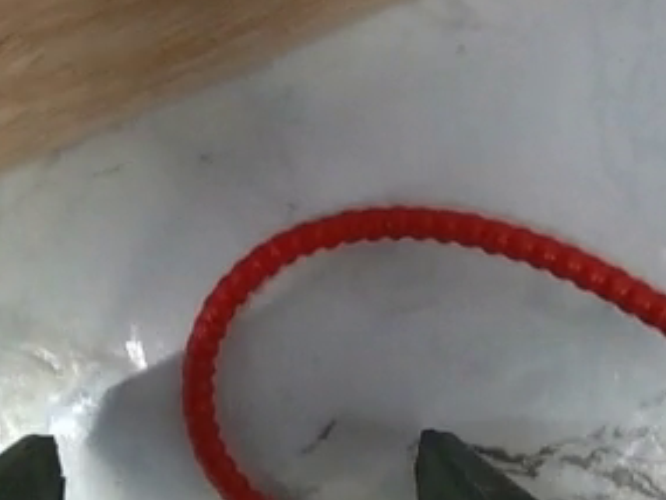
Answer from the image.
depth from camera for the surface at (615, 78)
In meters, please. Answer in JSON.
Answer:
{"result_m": 0.144}
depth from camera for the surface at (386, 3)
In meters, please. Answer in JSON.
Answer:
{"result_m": 0.142}
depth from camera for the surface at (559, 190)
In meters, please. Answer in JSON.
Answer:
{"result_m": 0.146}
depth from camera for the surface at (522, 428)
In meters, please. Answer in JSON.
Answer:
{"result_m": 0.149}
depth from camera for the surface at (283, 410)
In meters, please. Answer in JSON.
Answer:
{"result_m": 0.153}
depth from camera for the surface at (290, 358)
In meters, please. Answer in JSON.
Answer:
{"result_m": 0.152}
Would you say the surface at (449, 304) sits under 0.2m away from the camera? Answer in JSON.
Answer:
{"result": true}
